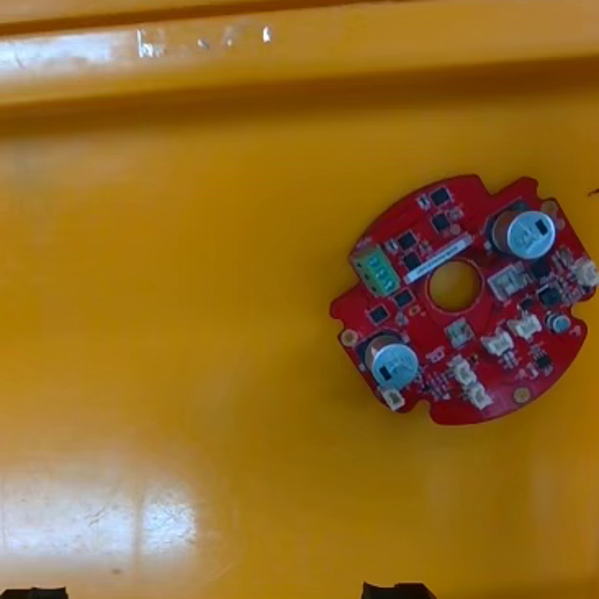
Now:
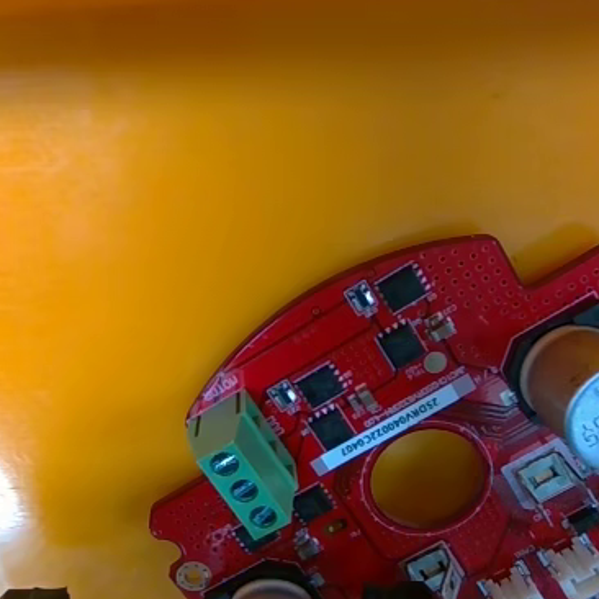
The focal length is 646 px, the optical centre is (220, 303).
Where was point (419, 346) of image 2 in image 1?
[448, 222]
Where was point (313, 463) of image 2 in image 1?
[404, 278]
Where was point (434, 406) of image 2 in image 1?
[456, 250]
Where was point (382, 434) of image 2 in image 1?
[434, 263]
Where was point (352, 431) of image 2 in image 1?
[421, 261]
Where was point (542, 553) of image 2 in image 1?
[508, 322]
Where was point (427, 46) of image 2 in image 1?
[447, 99]
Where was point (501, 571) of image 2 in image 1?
[491, 333]
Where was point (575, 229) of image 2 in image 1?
[511, 173]
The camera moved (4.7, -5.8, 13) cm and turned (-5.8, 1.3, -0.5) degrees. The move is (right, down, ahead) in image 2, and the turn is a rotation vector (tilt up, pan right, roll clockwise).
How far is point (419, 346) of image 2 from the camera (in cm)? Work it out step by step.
Match in image 1: (448, 222)
Lens distortion: small
Without the rotation = (448, 222) rotated by (5.8, -1.3, 0.5) degrees = (437, 157)
Shift in y = 157 - 346 = -189 px
Pixels from centre = 157 - 303 = -146 px
Depth = (focal length · move down - pixels from centre · move ahead) / shift = (646 · (-5.8) - (-146) · 13) / (-189) = (-3746.8 - (-1898)) / (-189) = -1848.8 / (-189) = 9.8 cm
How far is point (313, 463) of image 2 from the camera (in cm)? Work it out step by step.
Match in image 1: (404, 278)
Lens distortion: small
Without the rotation = (404, 278) rotated by (5.8, -1.3, 0.5) degrees = (390, 214)
Shift in y = 214 - 463 = -249 px
Pixels from centre = 214 - 303 = -89 px
Depth = (focal length · move down - pixels from centre · move ahead) / shift = (646 · (-5.8) - (-89) · 13) / (-249) = (-3746.8 - (-1157)) / (-249) = -2589.8 / (-249) = 10.4 cm
